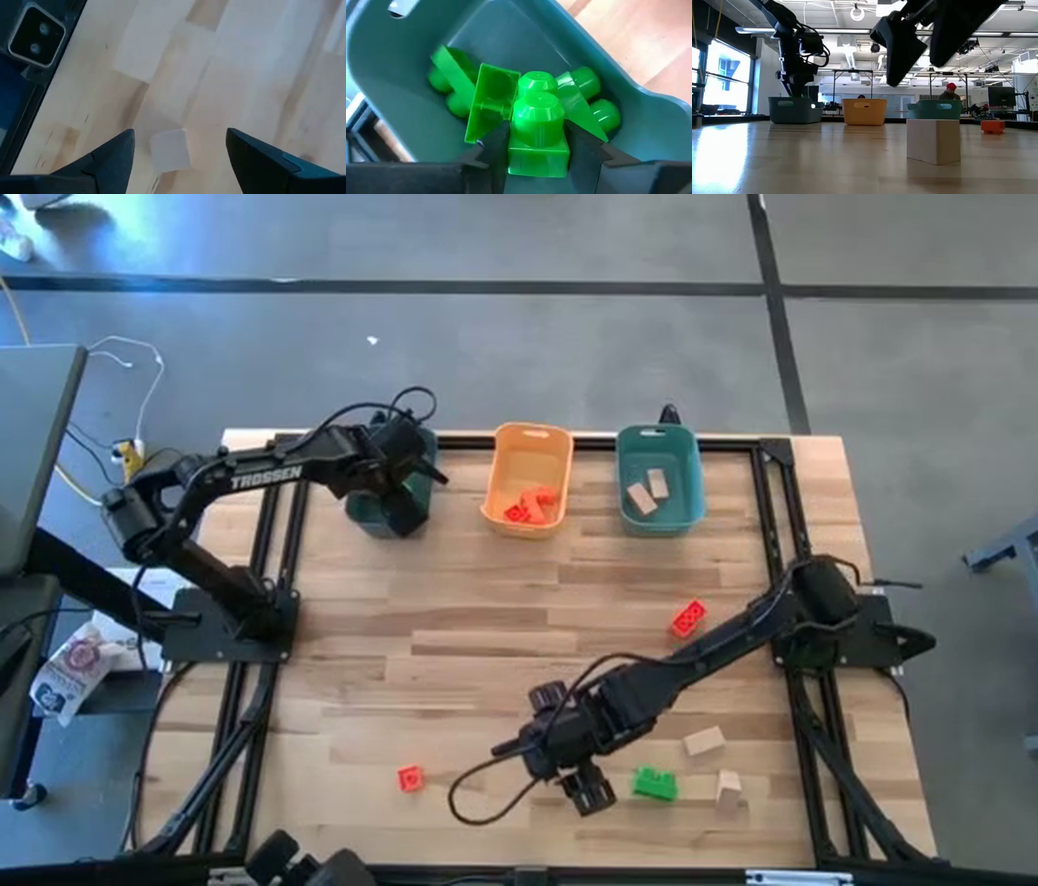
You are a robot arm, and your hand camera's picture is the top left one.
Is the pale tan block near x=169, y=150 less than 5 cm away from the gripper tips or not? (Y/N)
N

